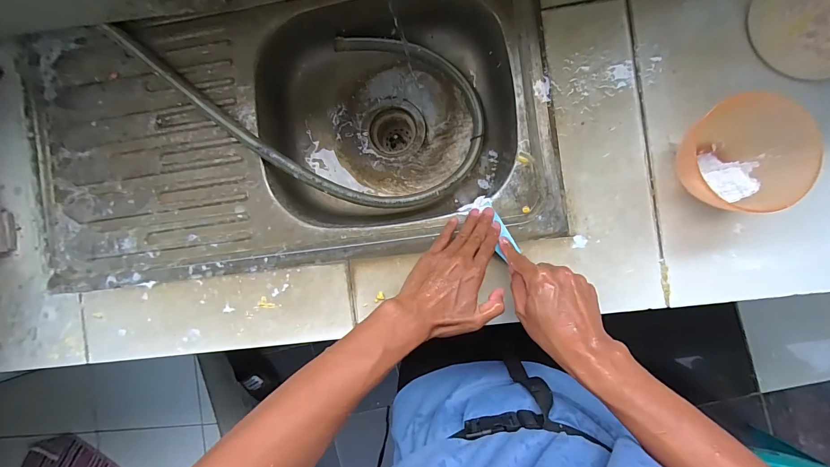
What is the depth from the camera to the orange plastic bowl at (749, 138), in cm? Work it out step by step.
Opposite edges: (676, 152), (823, 151)
True size across the line of sight ≈ 16.6 cm
Apparent size = sqrt((823 - 676)^2 + (152 - 151)^2) = 147 px
Focal length ≈ 360 px
Distance = focal length * true size / apparent size = 360 * 16.6 / 147 = 40.7 cm
